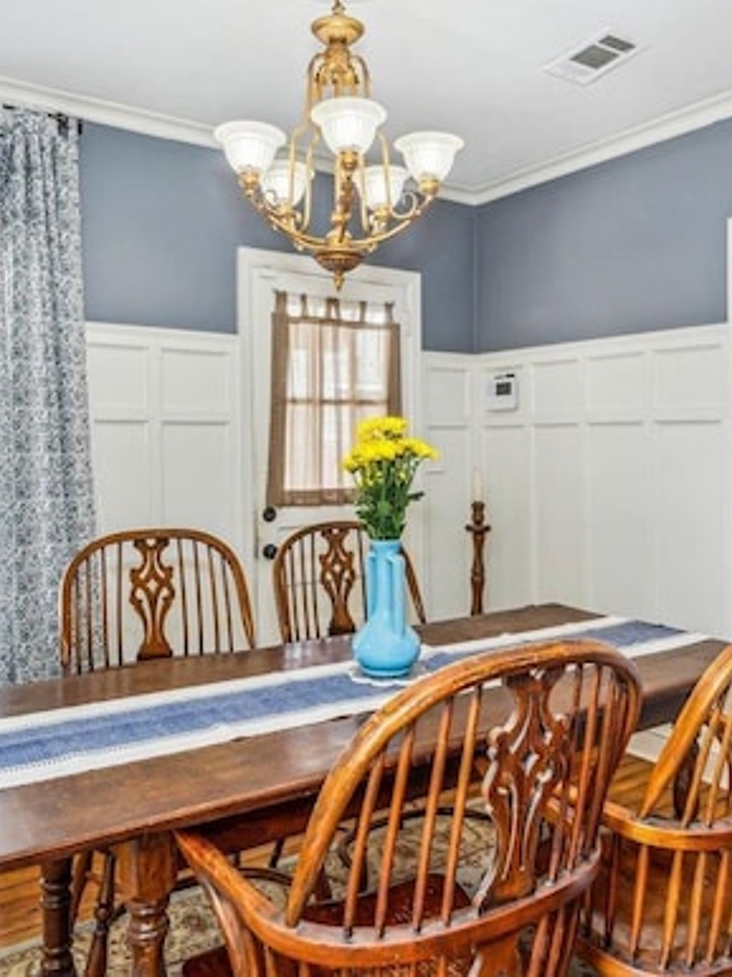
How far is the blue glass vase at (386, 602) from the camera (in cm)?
202.0
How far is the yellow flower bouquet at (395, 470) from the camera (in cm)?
196.0
